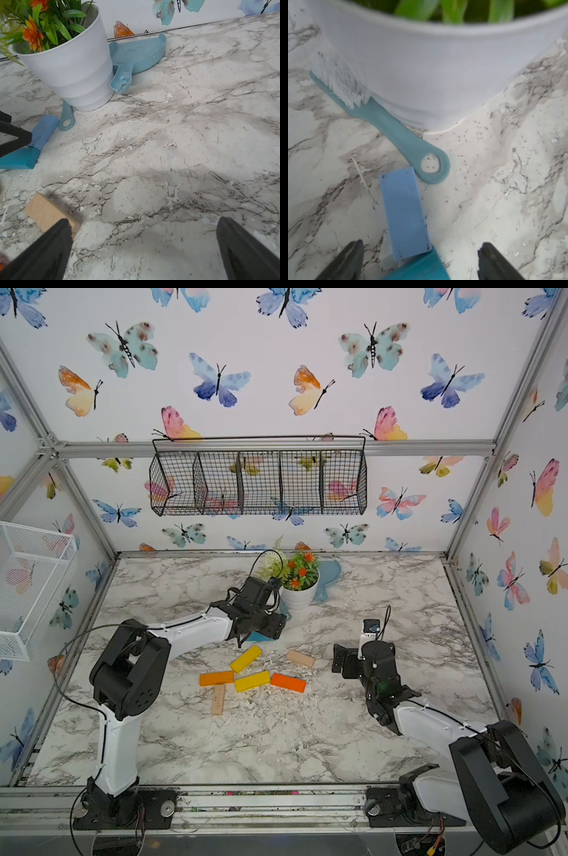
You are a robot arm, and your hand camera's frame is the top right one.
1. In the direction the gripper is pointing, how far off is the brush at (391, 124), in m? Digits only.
0.086
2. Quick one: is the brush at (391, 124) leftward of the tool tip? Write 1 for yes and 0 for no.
1
